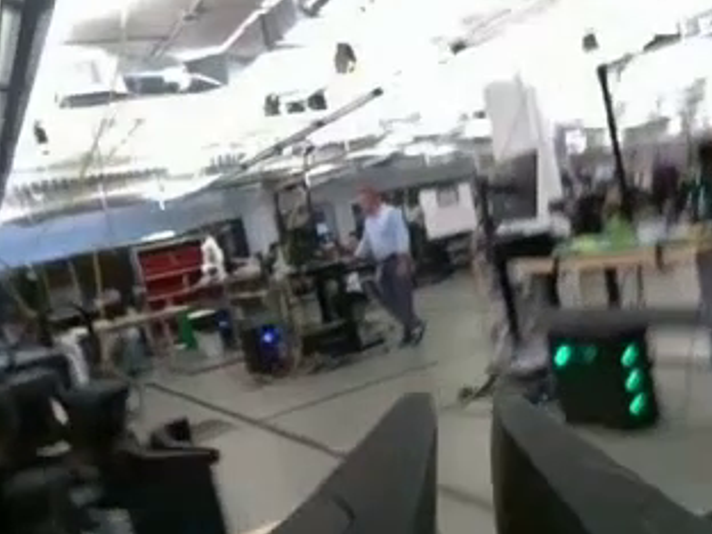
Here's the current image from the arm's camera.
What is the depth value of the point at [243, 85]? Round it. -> Approx. 6.2 m.
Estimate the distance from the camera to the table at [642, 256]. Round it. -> Approx. 3.4 m.
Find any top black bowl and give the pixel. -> I can't spot any top black bowl.
